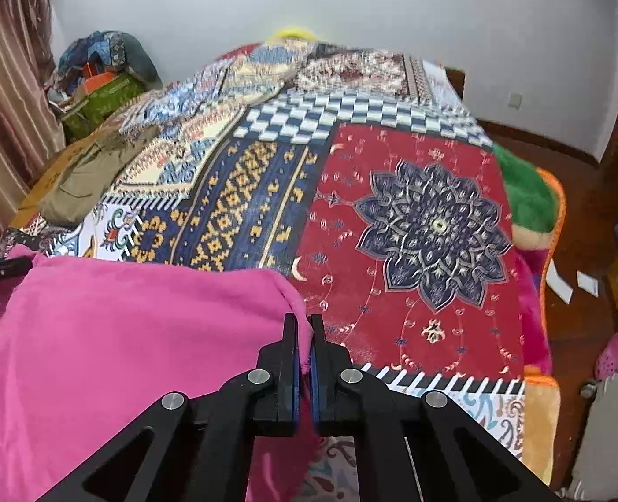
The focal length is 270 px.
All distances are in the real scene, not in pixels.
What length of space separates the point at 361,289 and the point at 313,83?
1.100 ft

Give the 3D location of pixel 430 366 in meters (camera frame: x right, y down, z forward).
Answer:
(0.066, 0.061, 0.126)

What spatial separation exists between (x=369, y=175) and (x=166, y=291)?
0.164 m

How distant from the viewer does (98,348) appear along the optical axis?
0.108 metres

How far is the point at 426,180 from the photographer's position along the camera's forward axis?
0.196 metres

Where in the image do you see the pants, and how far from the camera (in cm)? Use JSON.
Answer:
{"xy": [109, 362], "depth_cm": 10.5}

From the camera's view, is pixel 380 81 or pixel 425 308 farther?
pixel 380 81

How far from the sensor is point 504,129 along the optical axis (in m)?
1.207

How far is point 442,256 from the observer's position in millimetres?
165

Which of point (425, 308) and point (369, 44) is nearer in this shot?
point (425, 308)

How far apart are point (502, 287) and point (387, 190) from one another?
0.357ft

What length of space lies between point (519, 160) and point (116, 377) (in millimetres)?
369

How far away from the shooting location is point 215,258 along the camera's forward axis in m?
0.172

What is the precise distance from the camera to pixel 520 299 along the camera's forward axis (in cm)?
14.1

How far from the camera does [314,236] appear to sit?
0.176 metres

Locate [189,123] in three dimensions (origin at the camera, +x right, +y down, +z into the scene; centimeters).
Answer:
(-13.0, -14.1, 25.5)

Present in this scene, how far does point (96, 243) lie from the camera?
214mm
